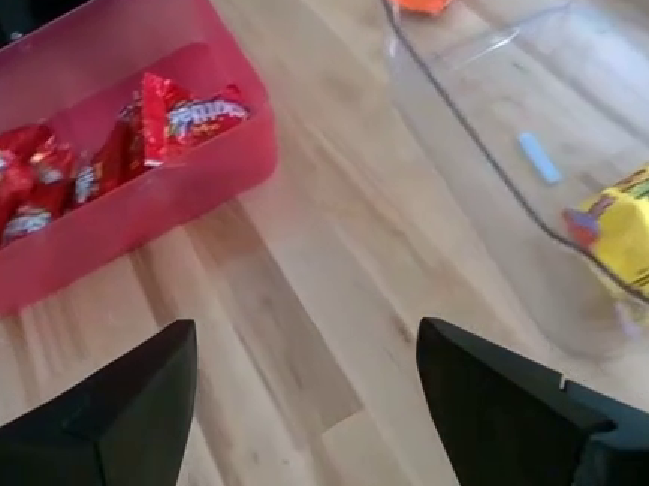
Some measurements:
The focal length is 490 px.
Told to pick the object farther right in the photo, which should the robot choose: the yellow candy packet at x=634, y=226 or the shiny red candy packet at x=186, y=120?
the yellow candy packet
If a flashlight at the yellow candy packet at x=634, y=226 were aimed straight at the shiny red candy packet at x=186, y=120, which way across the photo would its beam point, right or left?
left
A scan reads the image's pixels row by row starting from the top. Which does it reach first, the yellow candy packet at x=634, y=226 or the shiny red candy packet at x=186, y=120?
the shiny red candy packet
